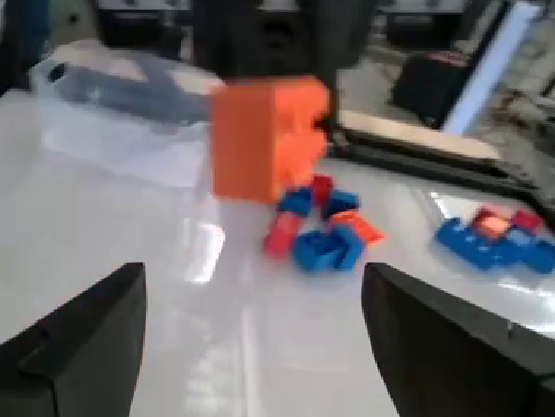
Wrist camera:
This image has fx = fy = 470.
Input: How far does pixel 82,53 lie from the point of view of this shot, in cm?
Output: 53.8 cm
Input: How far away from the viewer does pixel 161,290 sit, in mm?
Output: 378 mm
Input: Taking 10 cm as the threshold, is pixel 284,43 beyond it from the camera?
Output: yes
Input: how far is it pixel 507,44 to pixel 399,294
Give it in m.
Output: 3.005 m
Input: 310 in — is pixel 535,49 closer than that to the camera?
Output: yes
